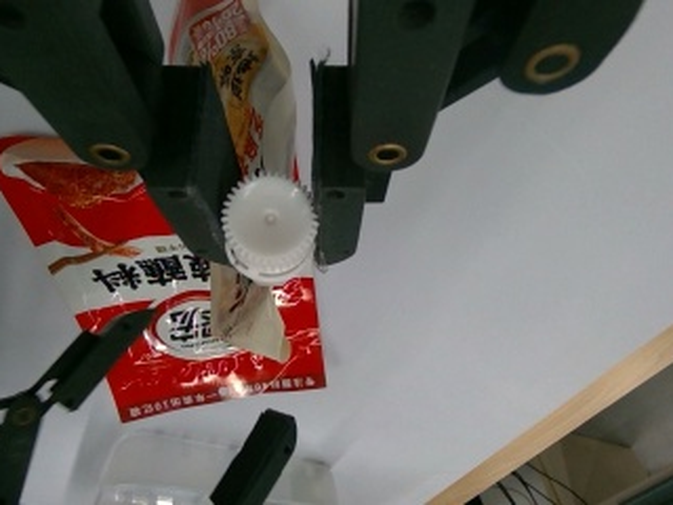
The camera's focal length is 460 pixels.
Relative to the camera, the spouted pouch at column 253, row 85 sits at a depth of 0.124 m.
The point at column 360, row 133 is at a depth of 0.068 m.
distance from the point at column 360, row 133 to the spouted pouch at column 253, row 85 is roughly 0.067 m
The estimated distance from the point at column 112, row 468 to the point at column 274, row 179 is 0.380 m.
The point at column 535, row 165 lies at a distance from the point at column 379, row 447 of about 0.321 m.
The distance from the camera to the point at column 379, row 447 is 0.462 m.
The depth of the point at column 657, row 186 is 0.292 m.
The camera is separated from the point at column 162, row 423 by 0.396 m.
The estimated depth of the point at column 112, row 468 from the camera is 0.371 m.
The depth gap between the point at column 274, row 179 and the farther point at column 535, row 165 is 0.179 m.
